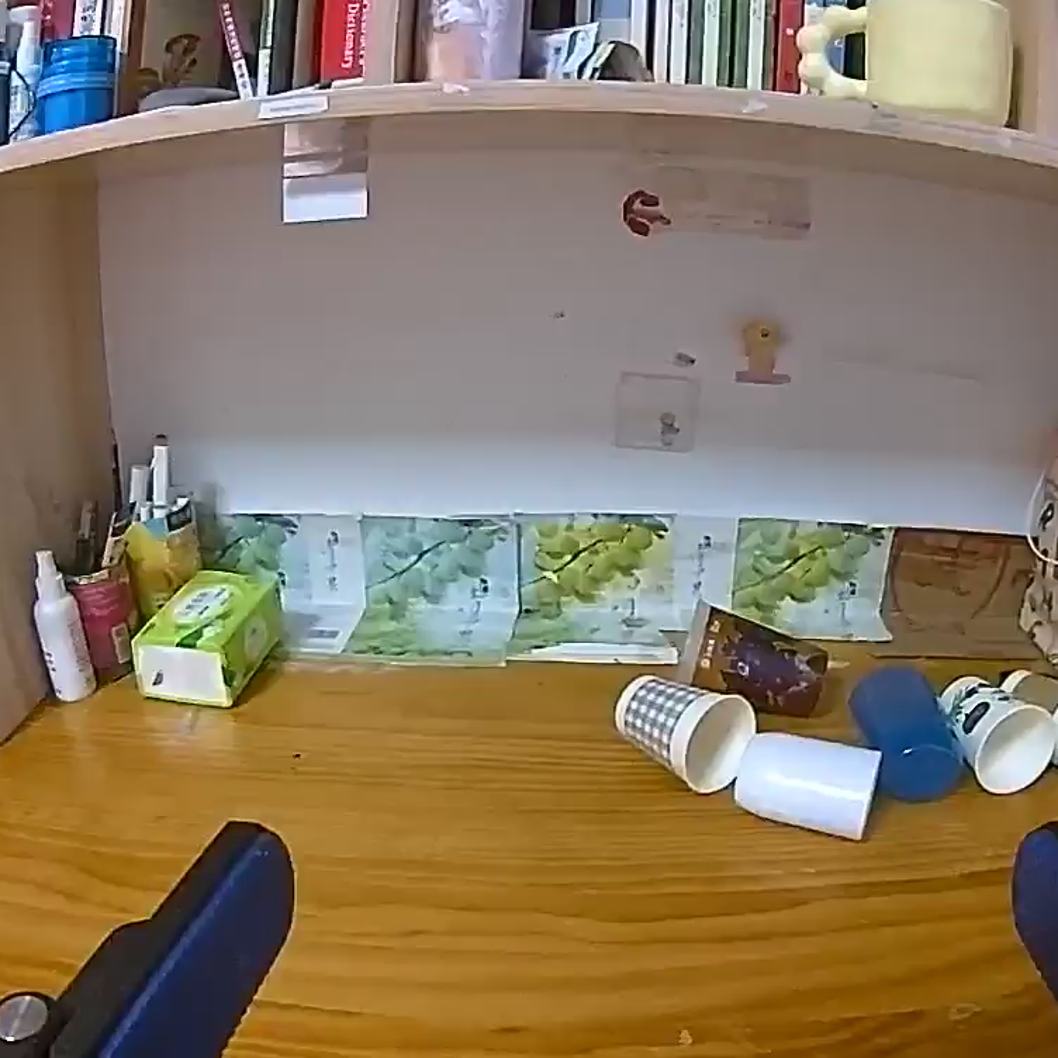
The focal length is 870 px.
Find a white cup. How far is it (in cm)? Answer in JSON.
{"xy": [794, 780], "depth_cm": 54.1}
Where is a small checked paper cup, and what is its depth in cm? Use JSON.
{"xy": [692, 729], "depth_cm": 56.6}
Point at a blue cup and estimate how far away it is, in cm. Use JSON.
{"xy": [895, 709], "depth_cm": 61.1}
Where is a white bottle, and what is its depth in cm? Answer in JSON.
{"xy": [59, 626], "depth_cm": 61.2}
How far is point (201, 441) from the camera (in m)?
0.762
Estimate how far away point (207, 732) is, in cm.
61.7
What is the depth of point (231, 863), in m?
0.091
